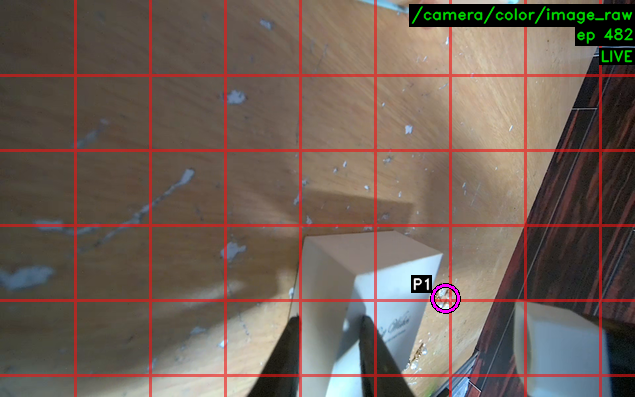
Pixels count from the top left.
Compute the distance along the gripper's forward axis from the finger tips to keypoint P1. 0.138 meters
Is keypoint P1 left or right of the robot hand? right
